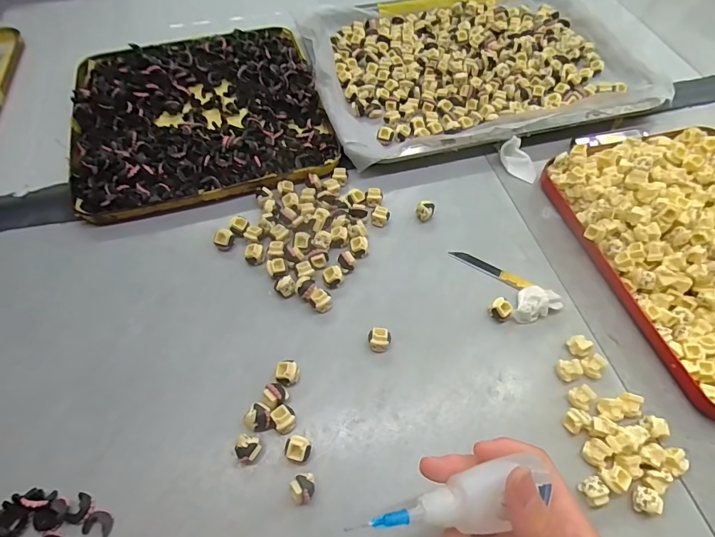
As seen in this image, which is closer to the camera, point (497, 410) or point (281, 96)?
point (497, 410)

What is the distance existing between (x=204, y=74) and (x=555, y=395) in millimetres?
461

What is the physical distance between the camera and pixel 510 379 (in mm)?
300

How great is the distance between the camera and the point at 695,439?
0.912 ft

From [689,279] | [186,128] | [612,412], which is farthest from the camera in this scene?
[186,128]

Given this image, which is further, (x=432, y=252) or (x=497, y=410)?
(x=432, y=252)

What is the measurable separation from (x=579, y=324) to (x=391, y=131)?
24.4 centimetres

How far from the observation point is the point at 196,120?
0.421 m

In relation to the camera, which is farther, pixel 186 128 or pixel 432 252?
pixel 186 128

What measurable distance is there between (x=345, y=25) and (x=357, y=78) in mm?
109

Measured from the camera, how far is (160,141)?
0.399m

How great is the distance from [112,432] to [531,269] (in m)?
0.337

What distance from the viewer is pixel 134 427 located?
285mm

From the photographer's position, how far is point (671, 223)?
0.329 m

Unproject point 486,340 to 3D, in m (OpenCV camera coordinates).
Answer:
(0.098, 0.054, 0.314)

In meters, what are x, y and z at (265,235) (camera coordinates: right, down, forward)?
(-0.077, -0.028, 0.351)

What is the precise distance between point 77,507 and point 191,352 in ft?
0.362

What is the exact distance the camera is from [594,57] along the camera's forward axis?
0.479 m

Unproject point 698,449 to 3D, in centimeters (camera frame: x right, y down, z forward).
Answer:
(22.5, 11.9, 27.5)

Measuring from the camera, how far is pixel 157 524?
0.254 metres

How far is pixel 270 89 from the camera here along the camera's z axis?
1.437 feet

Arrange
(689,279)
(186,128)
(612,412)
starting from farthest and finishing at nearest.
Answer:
(186,128) > (689,279) > (612,412)

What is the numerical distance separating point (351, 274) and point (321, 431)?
0.123m
